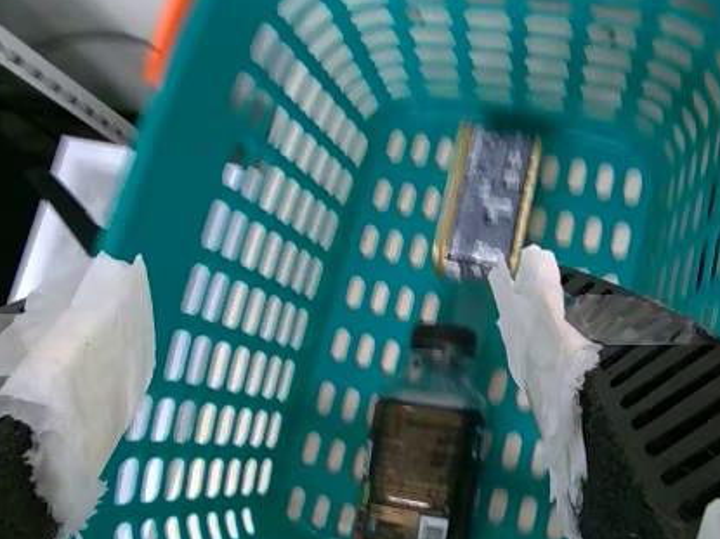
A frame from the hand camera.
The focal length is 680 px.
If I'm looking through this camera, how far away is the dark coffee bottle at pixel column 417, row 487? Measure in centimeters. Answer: 36.4 cm
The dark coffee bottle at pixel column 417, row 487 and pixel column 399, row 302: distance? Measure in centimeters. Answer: 13.9 cm
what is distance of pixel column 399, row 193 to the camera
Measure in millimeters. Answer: 481 mm
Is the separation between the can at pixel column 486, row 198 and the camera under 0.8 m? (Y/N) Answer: Y
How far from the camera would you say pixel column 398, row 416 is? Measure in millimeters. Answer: 377 mm
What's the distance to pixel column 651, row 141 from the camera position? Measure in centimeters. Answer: 42.1 cm
